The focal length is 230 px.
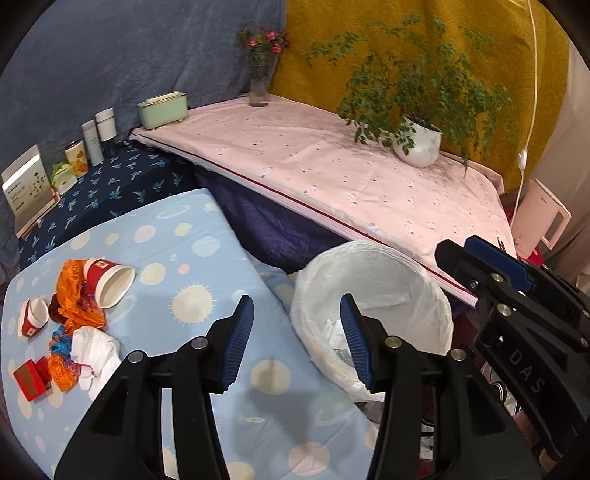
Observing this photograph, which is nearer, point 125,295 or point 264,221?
point 125,295

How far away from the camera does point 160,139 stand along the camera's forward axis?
60.9cm

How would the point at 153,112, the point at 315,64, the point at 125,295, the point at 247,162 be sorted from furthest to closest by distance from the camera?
the point at 315,64
the point at 153,112
the point at 247,162
the point at 125,295

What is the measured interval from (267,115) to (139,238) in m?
0.718

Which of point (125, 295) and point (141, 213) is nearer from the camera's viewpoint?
point (125, 295)

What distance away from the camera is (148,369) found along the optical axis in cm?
6.1

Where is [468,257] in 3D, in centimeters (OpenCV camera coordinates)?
(9.2, 1.0, 9.6)

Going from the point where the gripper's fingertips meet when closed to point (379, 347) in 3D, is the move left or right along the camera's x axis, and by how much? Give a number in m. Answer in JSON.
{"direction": "right", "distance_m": 0.032}

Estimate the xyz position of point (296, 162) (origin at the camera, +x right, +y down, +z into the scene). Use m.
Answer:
(0.002, -0.187, 0.528)

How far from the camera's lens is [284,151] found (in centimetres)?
56.9

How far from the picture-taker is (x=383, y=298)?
0.422 metres

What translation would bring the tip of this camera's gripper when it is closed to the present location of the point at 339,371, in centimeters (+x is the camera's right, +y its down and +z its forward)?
(5.0, 11.4, 9.2)

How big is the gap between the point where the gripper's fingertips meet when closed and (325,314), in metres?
0.340

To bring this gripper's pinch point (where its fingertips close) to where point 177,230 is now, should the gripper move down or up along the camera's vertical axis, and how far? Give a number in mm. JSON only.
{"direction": "up", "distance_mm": 52}

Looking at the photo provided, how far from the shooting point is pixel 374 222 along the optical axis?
39.3 cm

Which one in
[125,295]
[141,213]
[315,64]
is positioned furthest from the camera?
[315,64]

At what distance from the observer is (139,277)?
0.301m

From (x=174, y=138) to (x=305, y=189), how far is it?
0.485m

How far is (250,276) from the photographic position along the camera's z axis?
33.4 centimetres

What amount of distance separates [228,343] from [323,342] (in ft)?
0.634

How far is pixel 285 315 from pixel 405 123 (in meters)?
0.608

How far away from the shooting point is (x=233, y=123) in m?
0.717

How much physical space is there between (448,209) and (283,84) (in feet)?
3.235

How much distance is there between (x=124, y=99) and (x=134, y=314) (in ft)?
2.915

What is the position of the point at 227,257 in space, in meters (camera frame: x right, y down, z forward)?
(-0.109, 0.029, 0.350)

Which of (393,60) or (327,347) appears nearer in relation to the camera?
(327,347)

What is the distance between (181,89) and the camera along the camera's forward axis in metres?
0.773
